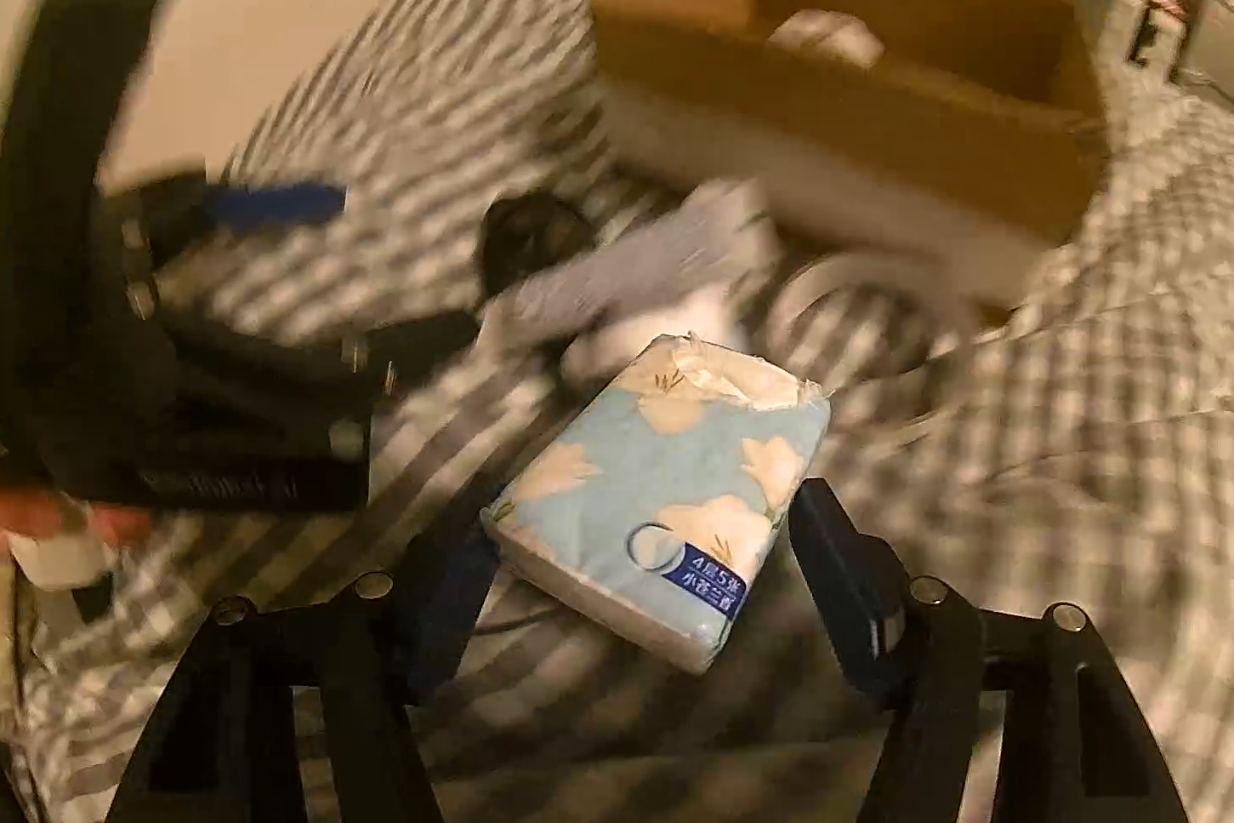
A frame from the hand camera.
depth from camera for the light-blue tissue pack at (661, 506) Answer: 9.4 cm.
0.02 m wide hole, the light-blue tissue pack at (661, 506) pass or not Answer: Nope.
